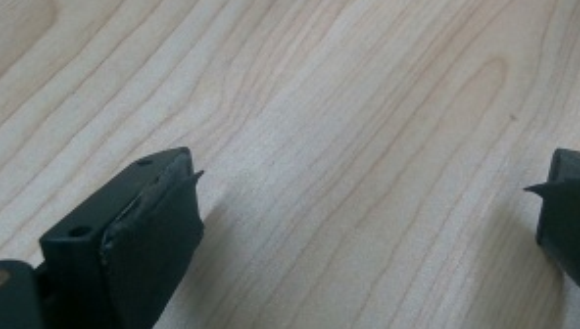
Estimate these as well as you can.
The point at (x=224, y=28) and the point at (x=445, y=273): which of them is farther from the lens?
point at (x=224, y=28)
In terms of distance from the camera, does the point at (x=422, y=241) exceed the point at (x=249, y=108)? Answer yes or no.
no
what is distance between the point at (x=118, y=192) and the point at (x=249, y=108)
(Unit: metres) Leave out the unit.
0.050
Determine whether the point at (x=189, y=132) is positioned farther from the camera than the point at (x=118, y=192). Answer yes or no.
yes
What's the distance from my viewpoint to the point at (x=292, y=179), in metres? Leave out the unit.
0.107
